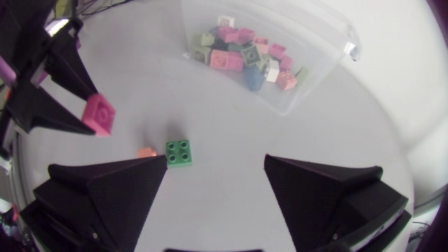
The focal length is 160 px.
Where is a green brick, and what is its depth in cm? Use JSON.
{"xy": [178, 153], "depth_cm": 19.5}
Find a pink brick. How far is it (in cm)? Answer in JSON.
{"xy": [98, 114], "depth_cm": 11.9}
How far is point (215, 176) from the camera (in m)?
0.203
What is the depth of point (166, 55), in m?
0.320
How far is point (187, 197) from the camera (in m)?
0.185
